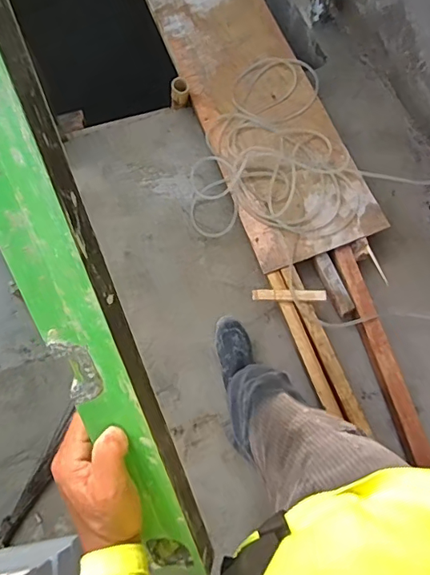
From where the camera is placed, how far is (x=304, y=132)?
1460mm

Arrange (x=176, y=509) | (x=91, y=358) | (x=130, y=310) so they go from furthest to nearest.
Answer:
(x=130, y=310) → (x=176, y=509) → (x=91, y=358)

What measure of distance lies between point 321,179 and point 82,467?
1176mm

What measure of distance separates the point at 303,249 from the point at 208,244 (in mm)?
289

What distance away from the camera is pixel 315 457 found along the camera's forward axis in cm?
63.4

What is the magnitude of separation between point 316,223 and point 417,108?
0.529m

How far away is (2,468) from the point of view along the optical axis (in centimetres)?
138.3

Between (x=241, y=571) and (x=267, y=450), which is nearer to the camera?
(x=241, y=571)

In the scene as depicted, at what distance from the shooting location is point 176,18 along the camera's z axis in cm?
167.0

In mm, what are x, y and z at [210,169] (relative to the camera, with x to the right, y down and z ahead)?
(-12, -389, 1515)

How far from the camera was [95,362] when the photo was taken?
0.359 metres

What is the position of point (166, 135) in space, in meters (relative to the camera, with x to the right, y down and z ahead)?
(-0.166, -0.532, 1.603)

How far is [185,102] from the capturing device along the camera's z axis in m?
1.570

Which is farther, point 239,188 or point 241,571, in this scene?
point 239,188

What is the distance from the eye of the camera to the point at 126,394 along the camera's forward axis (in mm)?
368

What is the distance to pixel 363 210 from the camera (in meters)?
1.351

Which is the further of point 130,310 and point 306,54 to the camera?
point 306,54

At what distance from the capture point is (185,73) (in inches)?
63.08

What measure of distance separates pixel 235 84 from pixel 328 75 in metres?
0.399

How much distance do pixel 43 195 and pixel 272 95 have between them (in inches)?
54.67

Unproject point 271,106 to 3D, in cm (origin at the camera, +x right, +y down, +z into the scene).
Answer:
(18.5, -59.8, 149.6)

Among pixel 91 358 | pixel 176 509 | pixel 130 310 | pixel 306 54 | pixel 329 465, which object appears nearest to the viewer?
pixel 91 358

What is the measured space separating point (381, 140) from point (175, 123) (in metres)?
0.715
